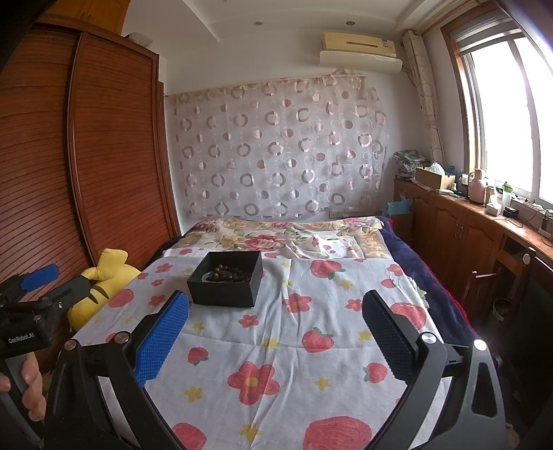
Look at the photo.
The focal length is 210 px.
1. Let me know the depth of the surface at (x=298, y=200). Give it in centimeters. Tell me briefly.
The surface at (x=298, y=200) has a depth from the camera of 222.8 centimeters.
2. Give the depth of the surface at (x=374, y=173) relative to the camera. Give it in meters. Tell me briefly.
Relative to the camera, the surface at (x=374, y=173) sits at a depth of 2.004 meters.
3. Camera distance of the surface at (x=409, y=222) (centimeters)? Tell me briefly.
The surface at (x=409, y=222) sits 167.1 centimeters from the camera.
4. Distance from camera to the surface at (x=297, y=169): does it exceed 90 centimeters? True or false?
true
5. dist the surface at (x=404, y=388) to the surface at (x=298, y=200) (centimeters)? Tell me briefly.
The surface at (x=404, y=388) and the surface at (x=298, y=200) sit about 211.9 centimeters from each other.
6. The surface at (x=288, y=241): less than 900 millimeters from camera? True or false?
false
